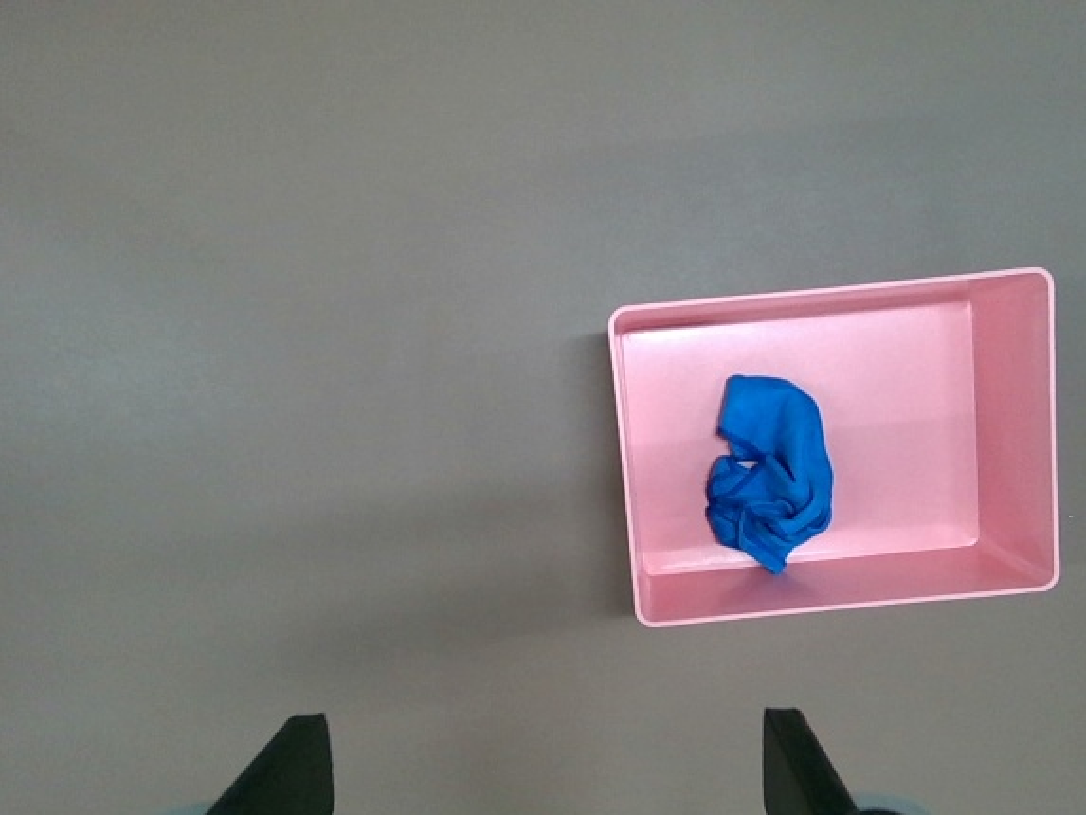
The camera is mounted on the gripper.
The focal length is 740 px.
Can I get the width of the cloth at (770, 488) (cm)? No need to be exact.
Something like 10 centimetres.
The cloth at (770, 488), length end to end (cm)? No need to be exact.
Estimated 16 centimetres.
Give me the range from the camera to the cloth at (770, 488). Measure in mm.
Looks like 623 millimetres.
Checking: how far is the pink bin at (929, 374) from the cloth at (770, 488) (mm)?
About 168 millimetres.
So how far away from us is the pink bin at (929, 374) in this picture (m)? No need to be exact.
It's 0.63 metres away.
